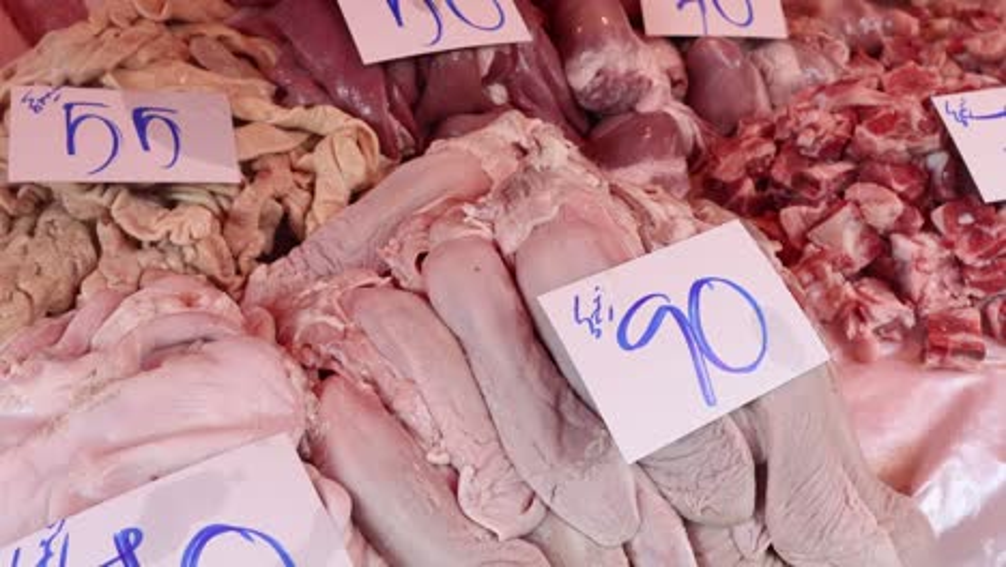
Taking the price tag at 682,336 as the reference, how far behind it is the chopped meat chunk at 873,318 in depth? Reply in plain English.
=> I'd say 21.0 centimeters.
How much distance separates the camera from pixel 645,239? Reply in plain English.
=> 81.5 centimeters or so.
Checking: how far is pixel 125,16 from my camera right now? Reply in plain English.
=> I'd estimate 100.0 centimeters.
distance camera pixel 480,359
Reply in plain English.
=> I'd estimate 77.7 centimeters.
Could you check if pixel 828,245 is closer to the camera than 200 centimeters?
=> yes
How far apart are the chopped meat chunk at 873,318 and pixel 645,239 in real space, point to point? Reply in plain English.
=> I'd say 22.6 centimeters.
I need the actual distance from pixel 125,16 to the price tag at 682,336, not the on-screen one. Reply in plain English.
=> Roughly 43.4 centimeters.
